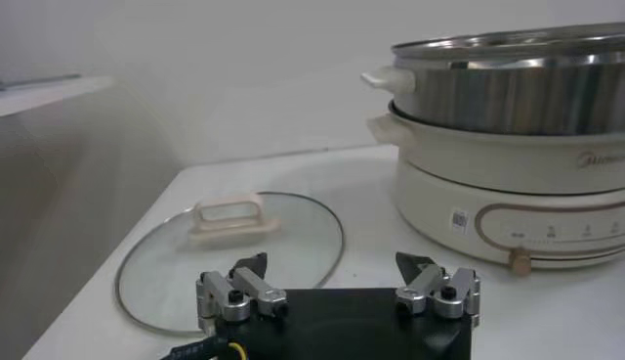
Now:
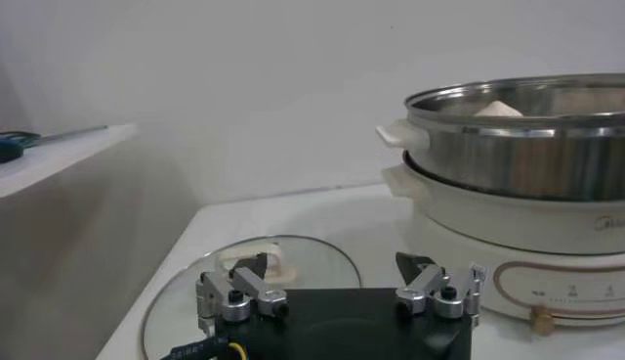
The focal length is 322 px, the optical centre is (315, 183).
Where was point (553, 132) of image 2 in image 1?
[542, 61]
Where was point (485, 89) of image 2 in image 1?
[475, 43]
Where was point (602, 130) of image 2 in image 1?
[591, 58]
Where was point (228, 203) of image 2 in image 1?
[211, 165]
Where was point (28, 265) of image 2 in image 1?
[2, 227]
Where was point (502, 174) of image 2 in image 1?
[488, 110]
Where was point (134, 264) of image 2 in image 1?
[114, 227]
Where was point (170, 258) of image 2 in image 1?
[149, 214]
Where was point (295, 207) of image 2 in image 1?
[279, 168]
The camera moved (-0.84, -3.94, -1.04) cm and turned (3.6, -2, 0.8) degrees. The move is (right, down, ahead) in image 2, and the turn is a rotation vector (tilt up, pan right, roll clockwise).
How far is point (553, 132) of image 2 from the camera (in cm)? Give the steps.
In image 1: (542, 61)
Lens distortion: small
Corrected for the turn = (542, 61) rotated by (-3.6, 2, -0.8) degrees = (552, 78)
Disparity in y = 78 − 132 = -54 px
Pixels from centre = 78 − 183 = -105 px
Depth = (focal length × move down − pixels from centre × move ahead) ÷ disparity = (322 × (-3.94) − (-105) × (-1.04)) ÷ (-54) = (-1268.68 − 109.2) ÷ (-54) = -1377.88 ÷ (-54) = 25.5 cm
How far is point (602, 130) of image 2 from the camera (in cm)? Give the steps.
In image 1: (591, 58)
Lens distortion: small
Corrected for the turn = (591, 58) rotated by (-3.6, 2, -0.8) degrees = (603, 73)
Disparity in y = 73 − 130 = -57 px
Pixels from centre = 73 − 183 = -110 px
Depth = (focal length × move down − pixels from centre × move ahead) ÷ disparity = (322 × (-3.94) − (-110) × (-1.04)) ÷ (-57) = (-1268.68 − 114.4) ÷ (-57) = -1383.08 ÷ (-57) = 24.3 cm
